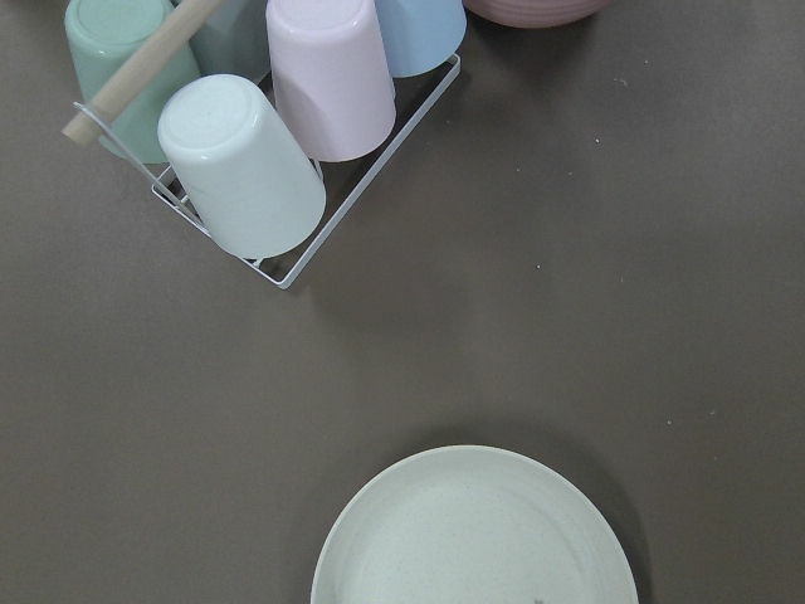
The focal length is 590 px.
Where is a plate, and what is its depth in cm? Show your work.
Position in the image: (468, 522)
Edges: (335, 524), (606, 524)
Size in pixels = 606 - 335 = 271 px
Real size ~ 17.1 cm
Distance from the camera = focal length * real size / size in pixels = 590 * 17.1 / 271 = 37.2 cm
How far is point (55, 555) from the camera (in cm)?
40.1
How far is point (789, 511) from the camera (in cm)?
38.1
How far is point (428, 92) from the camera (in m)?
0.463
